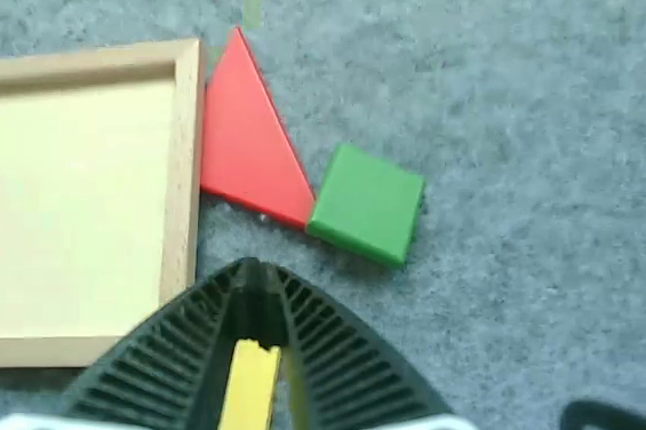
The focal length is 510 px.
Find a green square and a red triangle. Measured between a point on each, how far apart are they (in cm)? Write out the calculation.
Green square: pixel (367, 204), depth ≈ 17.9 cm
Red triangle: pixel (250, 166), depth ≈ 19.6 cm
Gap in the image plane ≈ 4.4 cm
Depth gap = 19.6 − 17.9 = 1.7 cm
Straight-line distance = √(gap in the image plane² + depth gap²) = √(4.4² + 1.7²) = 4.7 cm
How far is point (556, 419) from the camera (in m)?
0.16
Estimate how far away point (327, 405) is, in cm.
8.2
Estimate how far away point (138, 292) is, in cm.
18.5
